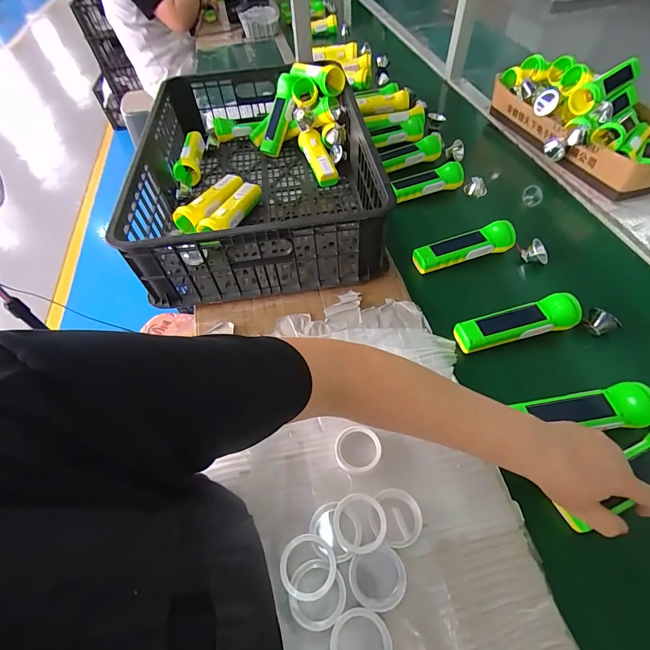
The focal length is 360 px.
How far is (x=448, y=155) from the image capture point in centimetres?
72.8

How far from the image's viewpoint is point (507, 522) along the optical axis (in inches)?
14.35

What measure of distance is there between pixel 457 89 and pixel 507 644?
1008 mm

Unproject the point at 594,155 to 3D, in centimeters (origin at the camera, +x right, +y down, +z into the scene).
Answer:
(45.4, -28.6, 60.1)

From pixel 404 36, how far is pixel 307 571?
1301 millimetres

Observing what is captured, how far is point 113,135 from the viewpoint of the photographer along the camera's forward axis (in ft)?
5.03

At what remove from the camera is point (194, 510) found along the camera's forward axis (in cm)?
21.9

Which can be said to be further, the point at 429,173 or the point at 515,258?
the point at 429,173

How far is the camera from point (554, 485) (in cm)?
32.6

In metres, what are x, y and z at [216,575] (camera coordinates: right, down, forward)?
(-0.067, 0.155, 0.220)

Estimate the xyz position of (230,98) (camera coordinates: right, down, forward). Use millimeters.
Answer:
(-188, -452, 709)

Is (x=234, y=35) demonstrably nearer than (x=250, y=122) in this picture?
No

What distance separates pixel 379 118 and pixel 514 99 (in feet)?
0.87

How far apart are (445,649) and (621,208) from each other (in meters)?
0.68

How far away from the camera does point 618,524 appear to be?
329 millimetres

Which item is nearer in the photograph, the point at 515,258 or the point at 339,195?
the point at 515,258

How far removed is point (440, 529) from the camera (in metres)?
0.37

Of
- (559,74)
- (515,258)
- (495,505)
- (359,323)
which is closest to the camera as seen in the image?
(495,505)

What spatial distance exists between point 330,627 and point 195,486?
0.706 ft

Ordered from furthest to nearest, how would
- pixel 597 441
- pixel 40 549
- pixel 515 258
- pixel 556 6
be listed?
pixel 556 6 > pixel 515 258 > pixel 597 441 > pixel 40 549

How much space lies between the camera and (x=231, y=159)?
0.72m

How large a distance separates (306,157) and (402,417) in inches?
23.04

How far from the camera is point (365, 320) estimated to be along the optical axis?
1.713 feet
